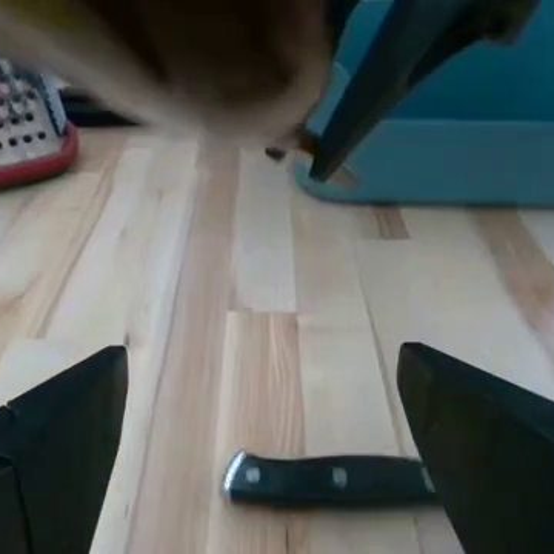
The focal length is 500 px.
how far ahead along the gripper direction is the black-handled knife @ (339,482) 0.076 m
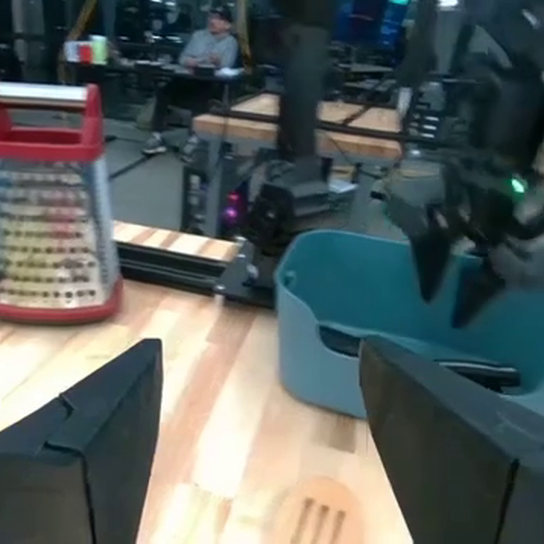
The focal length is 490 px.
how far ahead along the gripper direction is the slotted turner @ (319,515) 0.191 m
